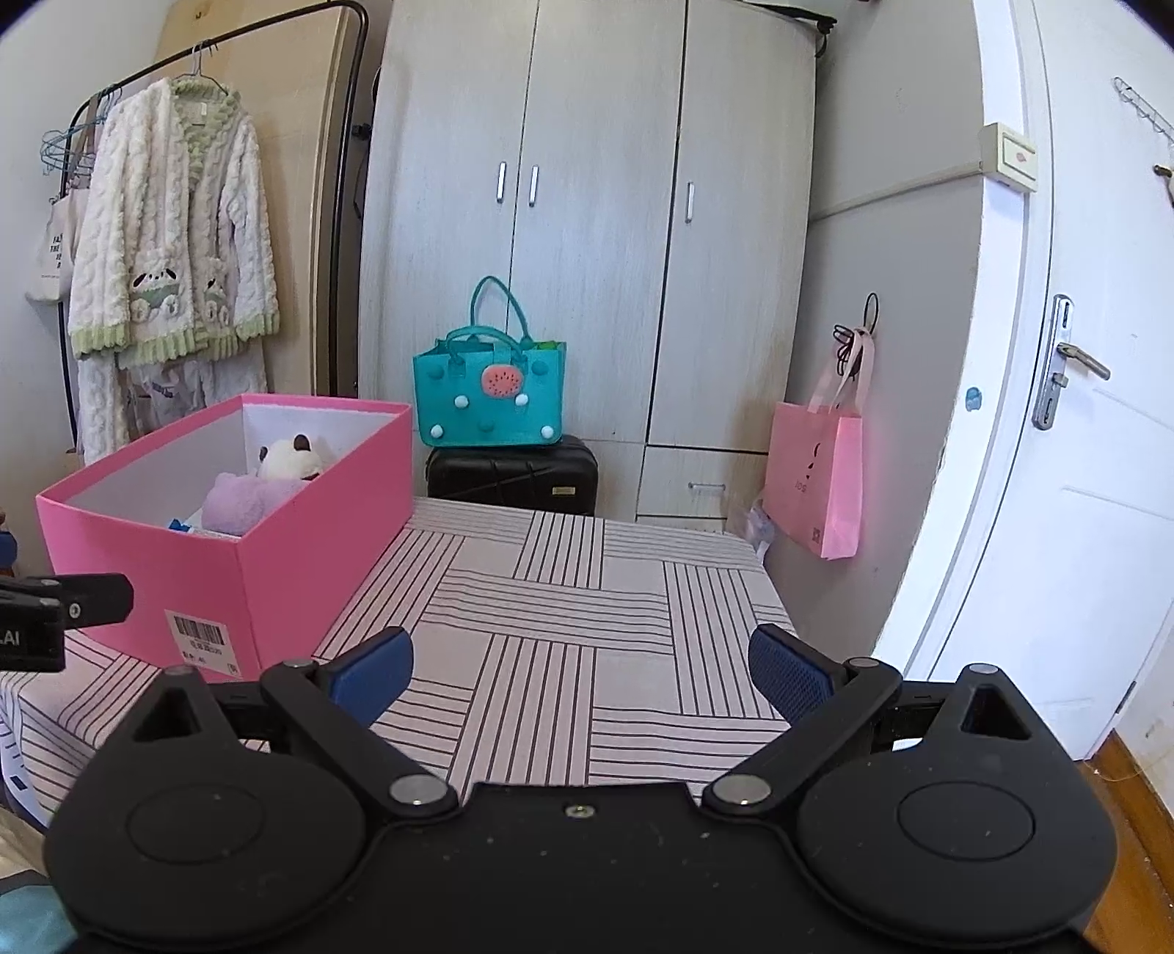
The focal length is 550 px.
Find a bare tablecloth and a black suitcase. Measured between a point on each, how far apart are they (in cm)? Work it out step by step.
Bare tablecloth: pixel (573, 602), depth: about 42.1 cm
Black suitcase: pixel (514, 478), depth: about 110.2 cm
Difference across the image: about 18.6 cm
Depth difference = 110.2 - 42.1 = 68.1 cm
Straight-line distance = sqrt(difference across the image^2 + depth difference^2) = sqrt(18.6^2 + 68.1^2) = 70.6 cm
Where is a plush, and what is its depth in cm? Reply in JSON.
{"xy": [257, 492], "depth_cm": 38.3}
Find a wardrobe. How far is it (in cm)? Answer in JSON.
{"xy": [588, 221], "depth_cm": 111.3}
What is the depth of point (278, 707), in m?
0.072
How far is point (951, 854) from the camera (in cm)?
3.8
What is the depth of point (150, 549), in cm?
23.1
